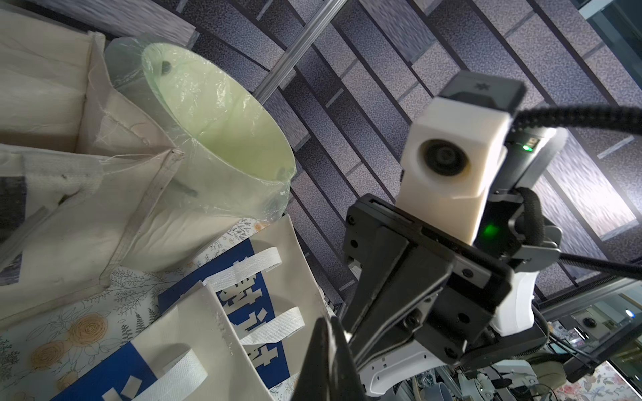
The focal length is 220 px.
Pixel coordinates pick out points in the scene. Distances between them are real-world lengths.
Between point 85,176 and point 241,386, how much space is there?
0.202 meters

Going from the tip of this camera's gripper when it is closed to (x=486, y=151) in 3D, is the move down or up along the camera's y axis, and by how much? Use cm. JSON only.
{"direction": "up", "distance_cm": 6.7}

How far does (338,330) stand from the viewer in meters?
0.084

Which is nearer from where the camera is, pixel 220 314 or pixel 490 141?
pixel 490 141

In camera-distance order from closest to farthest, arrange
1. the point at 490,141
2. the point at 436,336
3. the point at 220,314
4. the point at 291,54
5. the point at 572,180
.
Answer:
1. the point at 490,141
2. the point at 436,336
3. the point at 220,314
4. the point at 572,180
5. the point at 291,54

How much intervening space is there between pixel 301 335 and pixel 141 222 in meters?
0.246

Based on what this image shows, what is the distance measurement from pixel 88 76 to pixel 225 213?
19.5 cm

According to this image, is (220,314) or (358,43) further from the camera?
(358,43)

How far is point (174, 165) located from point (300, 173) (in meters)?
0.580

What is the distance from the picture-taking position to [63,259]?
0.262 metres

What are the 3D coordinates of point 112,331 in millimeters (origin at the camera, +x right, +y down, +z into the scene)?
(-318, 186, 337)

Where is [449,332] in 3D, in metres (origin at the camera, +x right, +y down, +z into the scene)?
(0.078, 0.078, 0.140)

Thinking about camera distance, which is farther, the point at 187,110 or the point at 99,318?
the point at 187,110

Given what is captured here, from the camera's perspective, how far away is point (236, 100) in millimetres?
465

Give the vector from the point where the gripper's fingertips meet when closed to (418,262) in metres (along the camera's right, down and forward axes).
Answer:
(0.051, -0.018, 0.027)

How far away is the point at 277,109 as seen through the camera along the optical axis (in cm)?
79.2

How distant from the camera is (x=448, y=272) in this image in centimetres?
11.8

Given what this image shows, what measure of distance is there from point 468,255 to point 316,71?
73.3 cm

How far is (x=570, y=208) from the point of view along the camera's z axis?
0.580 metres

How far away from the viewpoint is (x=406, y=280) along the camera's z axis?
0.119 meters

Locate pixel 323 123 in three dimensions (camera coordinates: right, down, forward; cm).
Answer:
(-0.1, -23.4, 74.5)

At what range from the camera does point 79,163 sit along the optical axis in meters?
0.176

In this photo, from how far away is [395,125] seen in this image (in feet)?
2.213

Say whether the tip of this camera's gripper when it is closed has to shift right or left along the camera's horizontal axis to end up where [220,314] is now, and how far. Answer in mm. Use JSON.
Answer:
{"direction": "left", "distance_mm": 91}

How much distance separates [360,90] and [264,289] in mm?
596

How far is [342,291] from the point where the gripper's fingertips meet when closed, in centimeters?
78.5

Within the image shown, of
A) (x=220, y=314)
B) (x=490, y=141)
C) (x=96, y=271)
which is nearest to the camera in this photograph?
(x=490, y=141)
